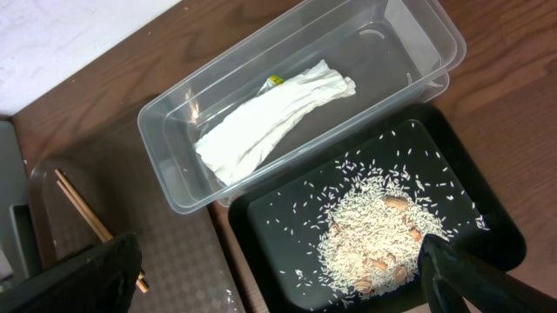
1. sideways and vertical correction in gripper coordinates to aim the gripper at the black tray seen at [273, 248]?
Left: 0.4 cm; down: 19.0 cm.
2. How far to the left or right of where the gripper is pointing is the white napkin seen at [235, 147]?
Left: 5.2 cm.
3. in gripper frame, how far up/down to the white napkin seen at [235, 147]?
Down: 6.5 cm.
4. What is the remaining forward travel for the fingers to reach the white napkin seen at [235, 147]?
25.0 cm.
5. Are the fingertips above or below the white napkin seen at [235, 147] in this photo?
Below.
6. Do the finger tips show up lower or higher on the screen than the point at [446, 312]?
Higher.
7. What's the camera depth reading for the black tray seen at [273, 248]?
36.5 cm.
